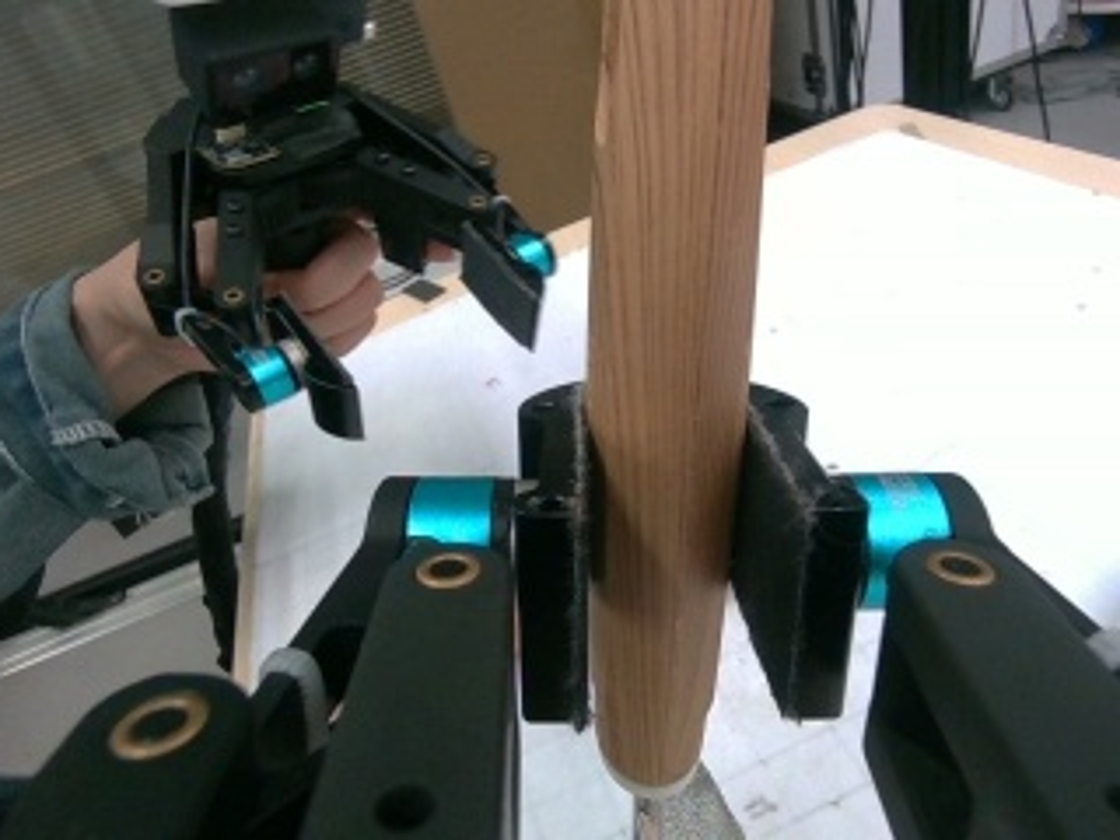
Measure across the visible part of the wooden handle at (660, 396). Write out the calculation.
Physical size ≈ 1.8 cm
Edges: (591, 392), (744, 401)
Size in pixels = √((744 − 591)² + (401 − 392)²) = 153 px
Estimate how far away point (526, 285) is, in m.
0.24
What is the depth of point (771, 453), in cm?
8.6
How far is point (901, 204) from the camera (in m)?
0.48
